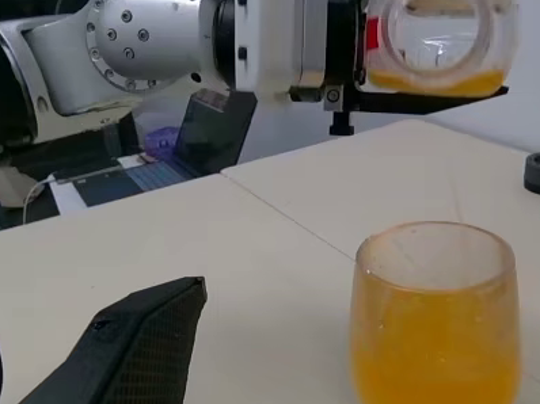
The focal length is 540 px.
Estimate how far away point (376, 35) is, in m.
0.22
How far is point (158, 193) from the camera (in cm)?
72.3
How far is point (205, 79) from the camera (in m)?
0.27
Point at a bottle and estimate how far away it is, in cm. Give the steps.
Pixel: (451, 45)
Edges: (367, 27), (517, 37)
Apparent size = sqrt((517 - 367)^2 + (37 - 27)^2) = 150 px
Physical size ≈ 6.2 cm
Depth = focal length * physical size / apparent size = 540 * 6.2 / 150 = 22.3 cm
